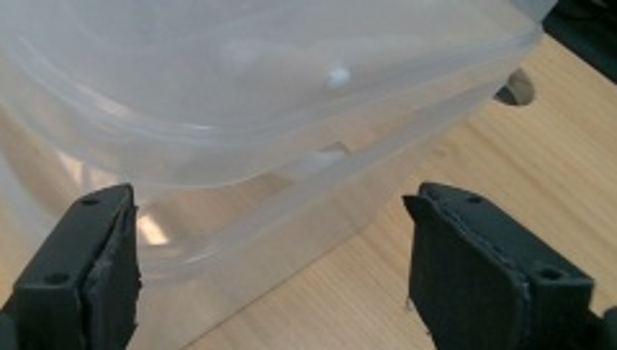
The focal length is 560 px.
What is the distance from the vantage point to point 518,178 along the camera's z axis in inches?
13.24

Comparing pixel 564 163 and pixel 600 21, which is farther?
pixel 600 21

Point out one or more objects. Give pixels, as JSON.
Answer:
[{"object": "box", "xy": [201, 3]}]

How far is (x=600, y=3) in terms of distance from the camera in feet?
6.301

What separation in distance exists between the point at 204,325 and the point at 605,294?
21.0cm

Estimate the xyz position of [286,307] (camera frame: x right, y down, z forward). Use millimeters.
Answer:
(-10, 56, 236)

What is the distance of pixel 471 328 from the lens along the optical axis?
0.084 meters

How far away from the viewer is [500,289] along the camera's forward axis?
0.078 meters

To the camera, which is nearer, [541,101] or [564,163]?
[564,163]

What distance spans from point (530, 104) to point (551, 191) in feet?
0.237

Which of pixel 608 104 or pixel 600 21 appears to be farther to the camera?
pixel 600 21

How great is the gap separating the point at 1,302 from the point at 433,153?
0.234 metres

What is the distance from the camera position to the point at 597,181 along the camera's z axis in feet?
1.176

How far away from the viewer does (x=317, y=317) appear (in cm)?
23.9

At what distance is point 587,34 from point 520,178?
5.660 feet

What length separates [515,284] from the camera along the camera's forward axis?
75mm

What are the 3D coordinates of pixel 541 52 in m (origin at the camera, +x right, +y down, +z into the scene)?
(0.164, -0.087, 0.427)

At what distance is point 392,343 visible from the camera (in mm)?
244
